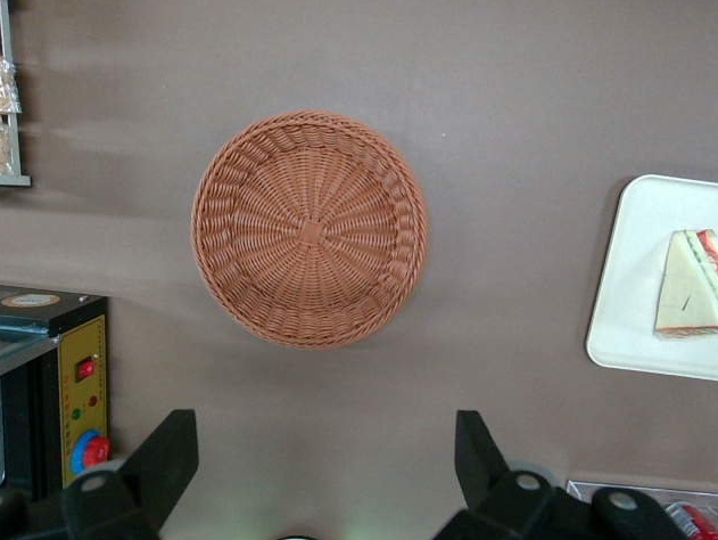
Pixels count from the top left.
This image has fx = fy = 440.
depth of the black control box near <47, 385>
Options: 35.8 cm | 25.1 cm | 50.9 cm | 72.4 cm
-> 50.9 cm
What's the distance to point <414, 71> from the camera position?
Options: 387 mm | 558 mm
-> 558 mm
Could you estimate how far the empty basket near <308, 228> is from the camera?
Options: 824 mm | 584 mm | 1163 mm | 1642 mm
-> 584 mm
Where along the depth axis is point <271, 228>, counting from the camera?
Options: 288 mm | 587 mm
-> 587 mm
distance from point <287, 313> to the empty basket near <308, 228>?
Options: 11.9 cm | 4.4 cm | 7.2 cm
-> 11.9 cm
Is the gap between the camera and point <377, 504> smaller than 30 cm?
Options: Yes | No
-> No
